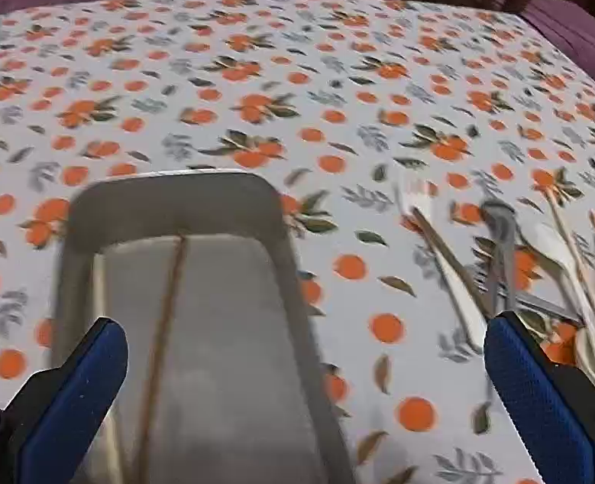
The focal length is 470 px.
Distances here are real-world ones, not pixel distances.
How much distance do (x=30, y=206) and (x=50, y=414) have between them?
0.283 metres

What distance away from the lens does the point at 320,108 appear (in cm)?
42.6

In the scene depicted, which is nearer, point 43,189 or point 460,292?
point 460,292

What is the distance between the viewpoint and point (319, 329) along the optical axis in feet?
0.896

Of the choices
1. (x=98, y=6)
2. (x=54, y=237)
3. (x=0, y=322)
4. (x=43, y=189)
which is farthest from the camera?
(x=98, y=6)

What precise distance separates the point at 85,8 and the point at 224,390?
573mm

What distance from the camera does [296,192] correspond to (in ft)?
1.142

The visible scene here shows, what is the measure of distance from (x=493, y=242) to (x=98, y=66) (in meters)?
0.424

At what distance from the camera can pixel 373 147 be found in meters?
0.393

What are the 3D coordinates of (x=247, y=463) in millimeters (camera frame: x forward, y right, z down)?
(215, -25, 111)

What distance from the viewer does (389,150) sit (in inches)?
15.49

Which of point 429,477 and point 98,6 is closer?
point 429,477

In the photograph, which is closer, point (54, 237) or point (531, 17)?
point (54, 237)

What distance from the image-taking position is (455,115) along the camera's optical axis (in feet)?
1.464

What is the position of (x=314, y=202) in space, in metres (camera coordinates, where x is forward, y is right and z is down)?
(0.343, 0.012, -0.029)

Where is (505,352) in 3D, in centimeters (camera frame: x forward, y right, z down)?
(10.5, 5.0, 2.8)

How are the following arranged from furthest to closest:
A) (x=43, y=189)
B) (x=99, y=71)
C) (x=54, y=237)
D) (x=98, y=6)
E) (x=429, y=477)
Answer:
(x=98, y=6)
(x=99, y=71)
(x=43, y=189)
(x=54, y=237)
(x=429, y=477)

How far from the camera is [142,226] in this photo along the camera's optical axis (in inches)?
11.38

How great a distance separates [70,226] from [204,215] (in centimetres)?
8.7

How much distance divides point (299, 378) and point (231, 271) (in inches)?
3.21

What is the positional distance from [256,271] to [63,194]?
0.161 m

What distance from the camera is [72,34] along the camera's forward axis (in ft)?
1.631

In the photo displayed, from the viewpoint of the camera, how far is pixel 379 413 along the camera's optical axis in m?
0.240
